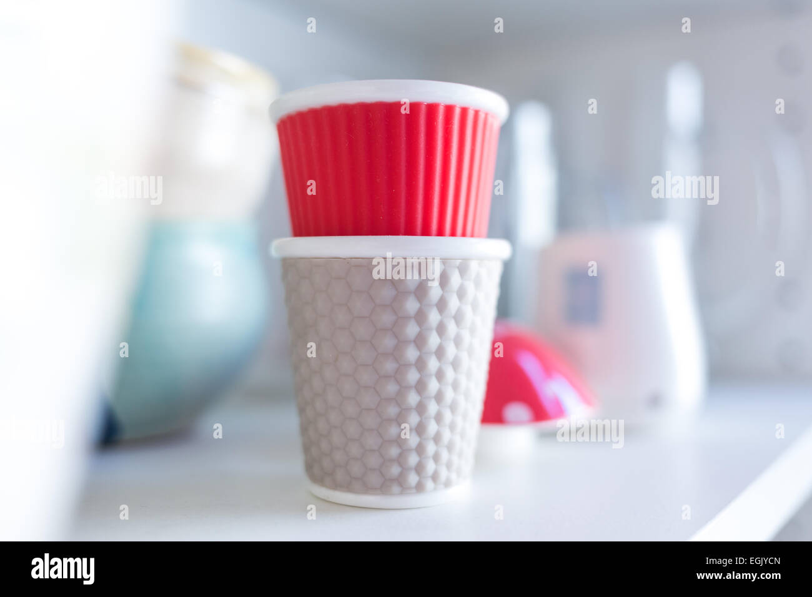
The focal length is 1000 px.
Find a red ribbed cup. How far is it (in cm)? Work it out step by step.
Location: (389, 168)
Endpoints: (283, 168), (493, 168)
Size in the image = 493 - 283 = 210 px
True size ≈ 6.9 cm
Distance = focal length * true size / size in the image = 1000 * 6.9 / 210 = 32.9 cm
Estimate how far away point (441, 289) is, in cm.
33.2
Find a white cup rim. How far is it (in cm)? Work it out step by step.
Location: (392, 247)
Endpoints: (270, 247), (511, 248)
Size in the image = sqrt((511 - 270)^2 + (248 - 247)^2) = 241 px
True size ≈ 7.9 cm
Distance = focal length * true size / size in the image = 1000 * 7.9 / 241 = 32.8 cm
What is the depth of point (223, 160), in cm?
41.3
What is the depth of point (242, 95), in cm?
41.1
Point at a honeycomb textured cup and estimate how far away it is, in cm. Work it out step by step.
Location: (390, 371)
Endpoints: (372, 259), (390, 493)
Size in the image = sqrt((390 - 372)^2 + (493 - 259)^2) = 235 px
True size ≈ 7.9 cm
Distance = focal length * true size / size in the image = 1000 * 7.9 / 235 = 33.6 cm
